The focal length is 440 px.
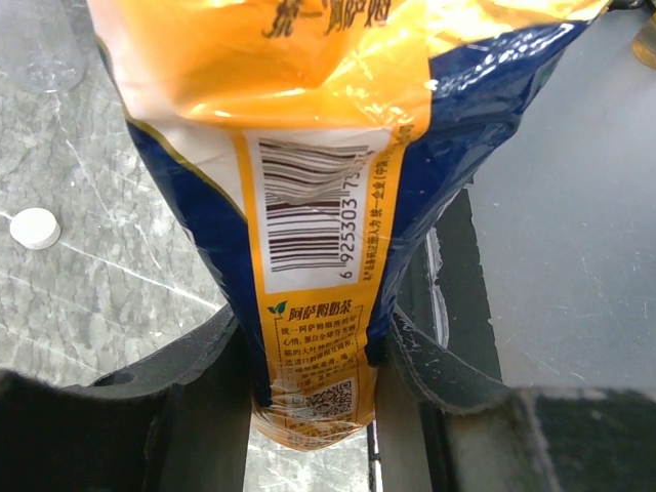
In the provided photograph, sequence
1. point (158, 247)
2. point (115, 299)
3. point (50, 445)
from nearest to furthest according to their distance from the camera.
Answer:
point (50, 445)
point (115, 299)
point (158, 247)

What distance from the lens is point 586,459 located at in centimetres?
3.1

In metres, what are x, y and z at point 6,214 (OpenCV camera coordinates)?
(-0.259, -0.025, 0.359)

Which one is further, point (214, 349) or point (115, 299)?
point (115, 299)

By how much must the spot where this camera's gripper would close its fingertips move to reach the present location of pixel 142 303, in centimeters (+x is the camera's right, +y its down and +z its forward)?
(-14.2, 2.7, 20.0)

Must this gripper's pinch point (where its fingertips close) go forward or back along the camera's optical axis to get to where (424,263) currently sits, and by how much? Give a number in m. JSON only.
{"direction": "forward", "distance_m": 0.261}

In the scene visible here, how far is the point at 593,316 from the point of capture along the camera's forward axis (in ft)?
1.382

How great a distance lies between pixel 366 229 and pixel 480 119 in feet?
0.078

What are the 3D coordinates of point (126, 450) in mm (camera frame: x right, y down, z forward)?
(-24, 25, 54)

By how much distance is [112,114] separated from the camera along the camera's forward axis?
1.371ft

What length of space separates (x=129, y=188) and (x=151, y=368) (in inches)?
13.59

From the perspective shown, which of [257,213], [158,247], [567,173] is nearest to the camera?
[257,213]

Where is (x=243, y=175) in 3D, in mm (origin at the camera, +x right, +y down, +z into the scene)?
(-12, -10, 61)

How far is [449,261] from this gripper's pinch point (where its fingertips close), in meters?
0.290

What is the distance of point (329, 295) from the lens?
0.083 metres

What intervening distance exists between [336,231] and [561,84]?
61.2 centimetres

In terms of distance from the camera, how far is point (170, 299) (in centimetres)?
35.5

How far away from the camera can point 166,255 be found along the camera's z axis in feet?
1.213

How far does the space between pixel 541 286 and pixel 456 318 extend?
10.2cm

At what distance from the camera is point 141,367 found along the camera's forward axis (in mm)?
84

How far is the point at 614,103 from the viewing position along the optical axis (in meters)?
0.570

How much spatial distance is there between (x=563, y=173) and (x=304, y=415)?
19.02 inches

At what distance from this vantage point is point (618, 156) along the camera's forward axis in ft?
1.729

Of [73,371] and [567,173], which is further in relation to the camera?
[567,173]

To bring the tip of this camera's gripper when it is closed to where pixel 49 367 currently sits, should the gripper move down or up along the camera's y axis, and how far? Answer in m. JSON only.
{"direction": "down", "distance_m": 0.069}

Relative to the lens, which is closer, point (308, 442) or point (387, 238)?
point (387, 238)

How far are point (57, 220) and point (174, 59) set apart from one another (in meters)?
0.372
